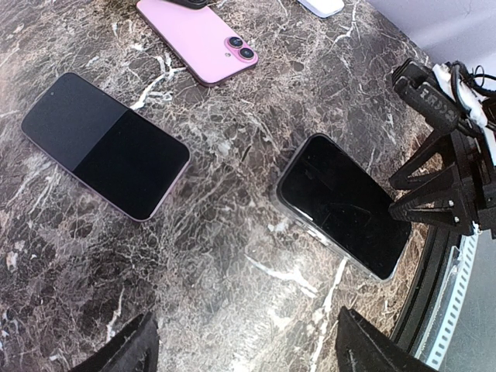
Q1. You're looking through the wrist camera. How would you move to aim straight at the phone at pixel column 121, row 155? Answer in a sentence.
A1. Move the gripper 9.5 centimetres to the left and 3.2 centimetres up.

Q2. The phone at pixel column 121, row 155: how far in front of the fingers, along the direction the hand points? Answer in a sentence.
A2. It's 11.9 centimetres.

